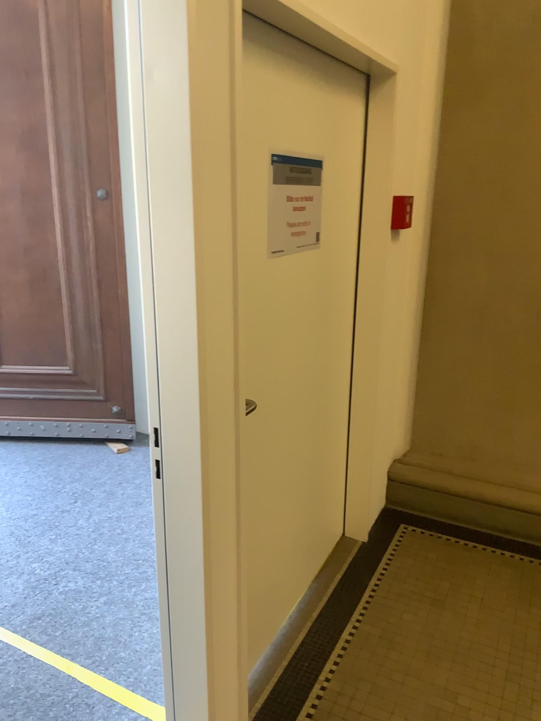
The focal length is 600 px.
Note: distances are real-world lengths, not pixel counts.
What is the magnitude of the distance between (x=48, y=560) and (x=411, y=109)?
249 cm

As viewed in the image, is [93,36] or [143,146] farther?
[93,36]

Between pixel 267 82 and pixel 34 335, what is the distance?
247 centimetres

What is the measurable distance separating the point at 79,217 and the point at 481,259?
215 cm

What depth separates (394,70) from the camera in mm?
2176

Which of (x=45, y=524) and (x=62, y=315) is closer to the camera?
(x=45, y=524)

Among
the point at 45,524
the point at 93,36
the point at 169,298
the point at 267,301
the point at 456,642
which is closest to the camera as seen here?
the point at 169,298

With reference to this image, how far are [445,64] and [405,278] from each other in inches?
36.9

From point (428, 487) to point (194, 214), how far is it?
229 cm

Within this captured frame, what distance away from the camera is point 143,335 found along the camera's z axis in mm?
1308

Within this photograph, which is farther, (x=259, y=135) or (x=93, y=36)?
(x=93, y=36)

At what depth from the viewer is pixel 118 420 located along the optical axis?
12.0 feet

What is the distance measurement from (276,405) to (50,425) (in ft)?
7.40

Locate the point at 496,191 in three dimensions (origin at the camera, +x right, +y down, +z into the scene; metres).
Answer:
(0.99, -0.70, 2.61)

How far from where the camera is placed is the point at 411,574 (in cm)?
255

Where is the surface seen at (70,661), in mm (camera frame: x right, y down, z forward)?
(-665, 1035, 2002)

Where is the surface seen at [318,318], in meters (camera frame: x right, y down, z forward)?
(0.18, -0.12, 2.18)

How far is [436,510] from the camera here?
2982 millimetres

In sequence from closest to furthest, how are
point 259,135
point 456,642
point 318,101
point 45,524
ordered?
point 259,135
point 318,101
point 456,642
point 45,524

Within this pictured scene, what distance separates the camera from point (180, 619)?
1.45 meters

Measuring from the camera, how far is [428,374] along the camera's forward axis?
296 cm

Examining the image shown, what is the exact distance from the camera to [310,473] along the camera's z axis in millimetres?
2344

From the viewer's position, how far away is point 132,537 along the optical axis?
275 centimetres
